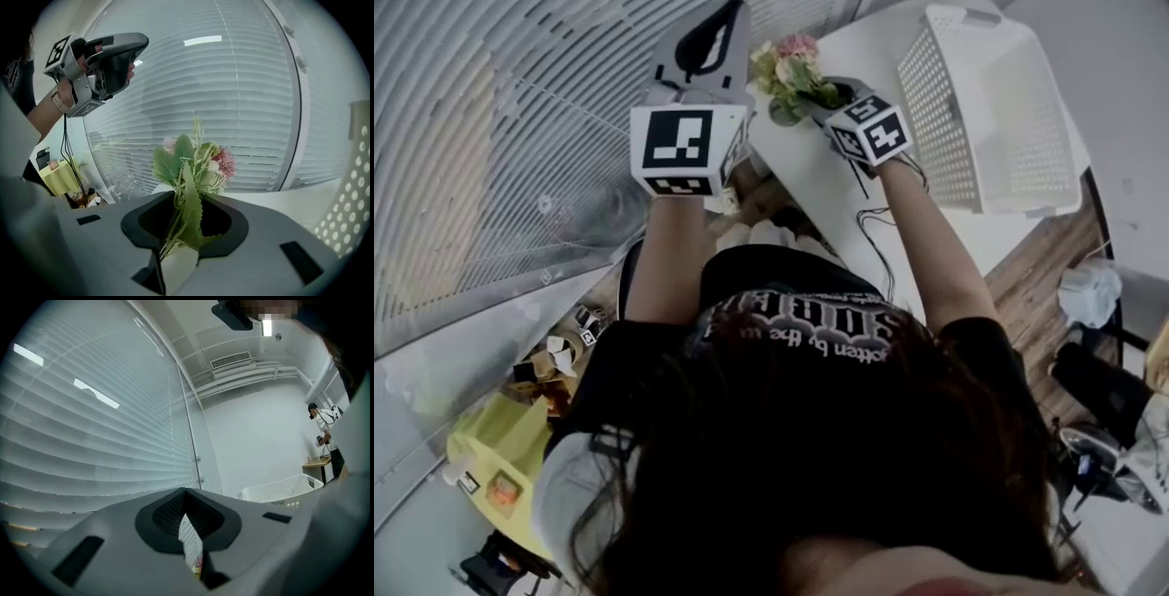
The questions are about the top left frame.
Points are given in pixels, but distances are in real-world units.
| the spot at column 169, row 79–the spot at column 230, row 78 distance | 9.4 inches. |
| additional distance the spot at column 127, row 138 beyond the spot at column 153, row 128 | 3.4 inches. |
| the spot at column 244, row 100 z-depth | 10.2 inches. |
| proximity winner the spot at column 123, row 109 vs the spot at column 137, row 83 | The spot at column 137, row 83. |
